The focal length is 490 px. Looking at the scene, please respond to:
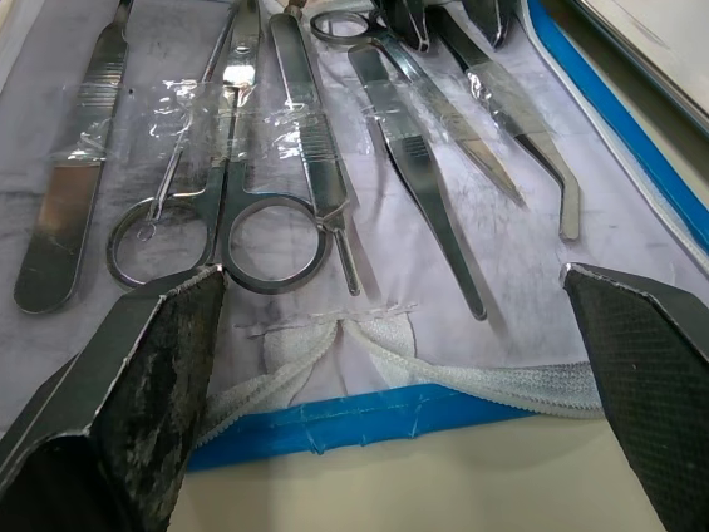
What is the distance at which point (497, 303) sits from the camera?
104 millimetres

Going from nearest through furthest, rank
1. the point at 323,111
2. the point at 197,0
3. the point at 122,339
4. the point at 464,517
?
the point at 122,339 < the point at 464,517 < the point at 323,111 < the point at 197,0

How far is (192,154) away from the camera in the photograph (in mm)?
125

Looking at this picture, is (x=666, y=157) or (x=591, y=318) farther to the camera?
(x=666, y=157)

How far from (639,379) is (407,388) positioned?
1.51 inches

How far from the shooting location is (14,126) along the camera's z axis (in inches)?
5.22

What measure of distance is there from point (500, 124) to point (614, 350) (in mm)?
78

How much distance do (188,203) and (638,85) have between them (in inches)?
5.67

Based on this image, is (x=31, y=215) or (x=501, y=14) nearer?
(x=31, y=215)

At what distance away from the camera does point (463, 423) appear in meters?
0.093

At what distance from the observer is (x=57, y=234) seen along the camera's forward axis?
0.108 m

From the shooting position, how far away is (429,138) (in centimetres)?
13.3

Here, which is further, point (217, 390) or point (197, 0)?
point (197, 0)

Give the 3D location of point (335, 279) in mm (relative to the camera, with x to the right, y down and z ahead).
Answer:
(-4, 3, 108)

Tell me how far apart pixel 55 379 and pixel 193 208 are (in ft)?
0.199

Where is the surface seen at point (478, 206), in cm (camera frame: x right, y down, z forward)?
(3.0, -1.4, 11.8)

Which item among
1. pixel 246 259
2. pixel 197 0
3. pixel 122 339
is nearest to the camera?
pixel 122 339

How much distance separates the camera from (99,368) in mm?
61

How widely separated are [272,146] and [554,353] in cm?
8.4

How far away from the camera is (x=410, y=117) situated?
5.47 inches

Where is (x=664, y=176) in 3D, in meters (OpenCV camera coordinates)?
(0.079, -0.023, 0.125)

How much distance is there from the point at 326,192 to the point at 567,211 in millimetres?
57

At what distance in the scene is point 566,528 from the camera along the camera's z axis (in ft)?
0.274
